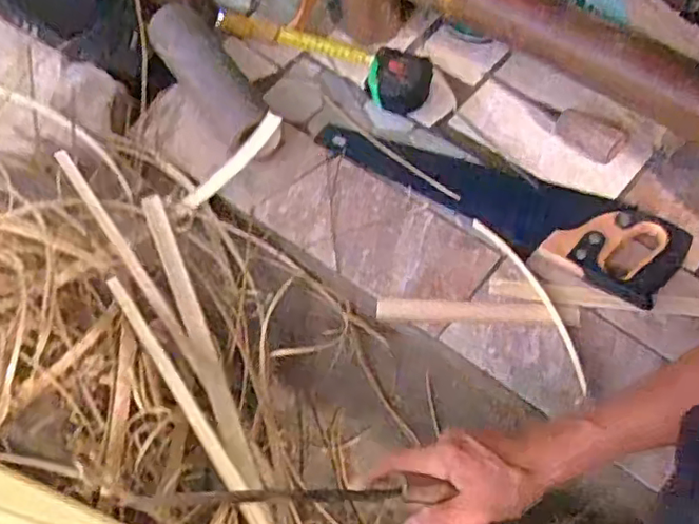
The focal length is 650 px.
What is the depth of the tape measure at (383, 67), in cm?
86.4
